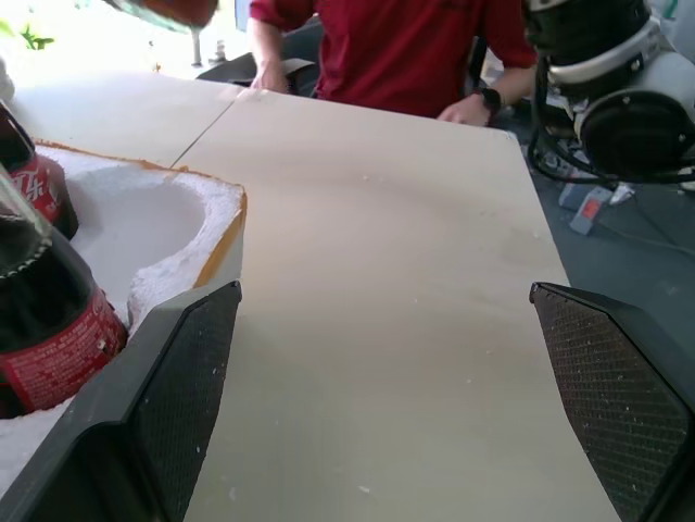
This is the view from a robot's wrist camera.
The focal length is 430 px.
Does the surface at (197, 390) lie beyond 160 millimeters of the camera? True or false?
False.
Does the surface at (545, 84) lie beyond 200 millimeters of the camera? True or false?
True.
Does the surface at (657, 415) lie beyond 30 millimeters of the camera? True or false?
True.
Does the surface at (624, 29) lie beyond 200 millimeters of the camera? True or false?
True.
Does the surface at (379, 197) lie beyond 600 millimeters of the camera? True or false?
False.
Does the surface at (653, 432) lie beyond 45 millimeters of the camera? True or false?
True.
